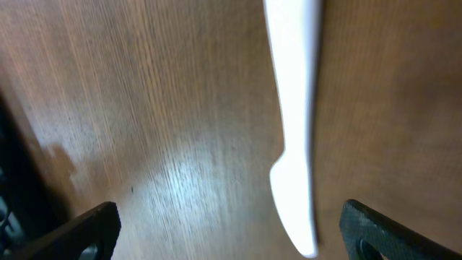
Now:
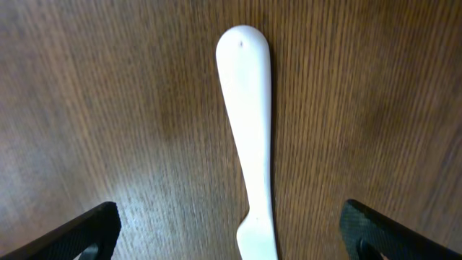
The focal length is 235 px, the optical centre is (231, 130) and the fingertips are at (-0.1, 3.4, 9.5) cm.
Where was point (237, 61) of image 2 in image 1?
out of view
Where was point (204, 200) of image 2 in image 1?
[244, 135]
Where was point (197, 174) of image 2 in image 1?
[239, 108]
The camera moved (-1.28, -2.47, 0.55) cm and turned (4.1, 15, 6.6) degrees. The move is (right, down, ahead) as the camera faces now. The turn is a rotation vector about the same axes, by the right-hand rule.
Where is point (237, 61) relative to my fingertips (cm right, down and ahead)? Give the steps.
In image 1: out of view, so can't triangulate
Estimated depth ~ 9.5 cm
Right of the camera = (x - centre x) * depth / focal length = (237 - 231) * 9.5 / 235 = 0.2 cm
Down from the camera = (y - centre y) * depth / focal length = (61 - 130) * 9.5 / 235 = -2.8 cm
From the fingertips = (right, down, depth) - fingertips = (0.2, -2.8, 9.5) - (-0.1, 3.4, 9.5) = (0.3, -6.2, 0.0) cm
If I closed now, would that point be between the fingertips? no
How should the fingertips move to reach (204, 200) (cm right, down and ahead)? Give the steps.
In image 1: (244, 135)
Lens distortion: small
With the camera's turn undone = (244, 135) rotated by (-4.1, -15, -6.6) degrees = (183, 154)
Shift in y = 154 - 200 = -46 px
Pixels from centre = 154 - 130 = 24 px
Depth = (focal length * move down - pixels from centre * move ahead) / shift = (235 * (-2.47) - 24 * 0.55) / (-46) = (-580.45 - 13.2) / (-46) = -593.65 / (-46) = 12.9 cm
Right of the camera = (x - centre x) * depth / focal length = (204 - 231) * 12.9 / 235 = -1.5 cm
Down from the camera = (y - centre y) * depth / focal length = (200 - 130) * 12.9 / 235 = 3.8 cm
From the fingertips = (right, down, depth) - fingertips = (-1.5, 3.8, 12.9) - (-0.1, 3.4, 9.5) = (-1.4, 0.4, 3.4) cm
If I closed now, would that point be between the fingertips? no
